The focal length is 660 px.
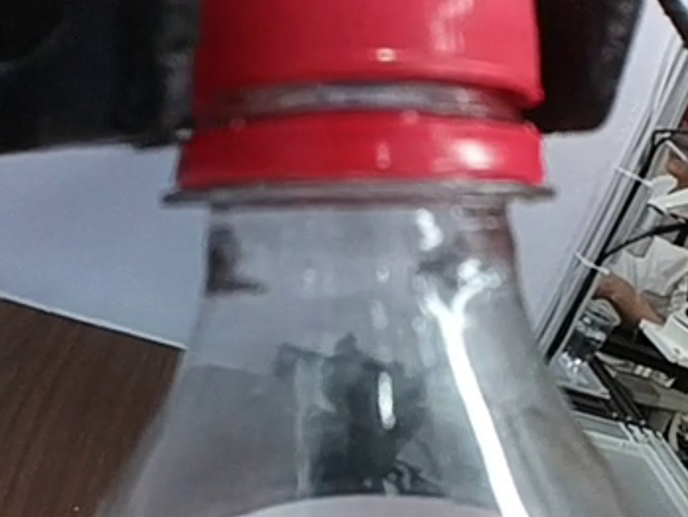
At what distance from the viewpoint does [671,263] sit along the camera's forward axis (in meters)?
1.272

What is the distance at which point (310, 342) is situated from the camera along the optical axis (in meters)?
0.055

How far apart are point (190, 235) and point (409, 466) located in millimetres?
675

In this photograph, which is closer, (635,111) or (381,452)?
(381,452)

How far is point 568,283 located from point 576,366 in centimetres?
35.2

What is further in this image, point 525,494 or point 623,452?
point 623,452

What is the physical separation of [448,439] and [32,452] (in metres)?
0.505

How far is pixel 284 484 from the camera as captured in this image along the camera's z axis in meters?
0.053

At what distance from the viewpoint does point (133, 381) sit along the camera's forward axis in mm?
605

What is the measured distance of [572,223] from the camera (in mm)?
730

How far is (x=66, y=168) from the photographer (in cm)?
66.4

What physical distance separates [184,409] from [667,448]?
0.973 metres

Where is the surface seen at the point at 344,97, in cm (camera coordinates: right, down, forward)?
(0.0, -1.3, 5.3)

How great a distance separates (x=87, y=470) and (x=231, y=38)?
1.629ft

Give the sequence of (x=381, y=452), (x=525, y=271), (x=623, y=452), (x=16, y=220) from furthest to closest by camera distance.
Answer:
1. (x=623, y=452)
2. (x=525, y=271)
3. (x=16, y=220)
4. (x=381, y=452)

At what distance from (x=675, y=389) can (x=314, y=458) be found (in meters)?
1.478

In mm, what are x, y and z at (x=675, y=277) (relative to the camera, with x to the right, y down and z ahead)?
(686, 25, 1261)

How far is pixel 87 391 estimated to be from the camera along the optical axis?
564mm

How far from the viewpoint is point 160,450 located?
6.0 centimetres

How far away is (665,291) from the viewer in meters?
1.275

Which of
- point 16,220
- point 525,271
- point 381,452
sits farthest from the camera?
point 525,271

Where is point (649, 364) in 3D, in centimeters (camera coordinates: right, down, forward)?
(62.4, 20.3, 124.3)
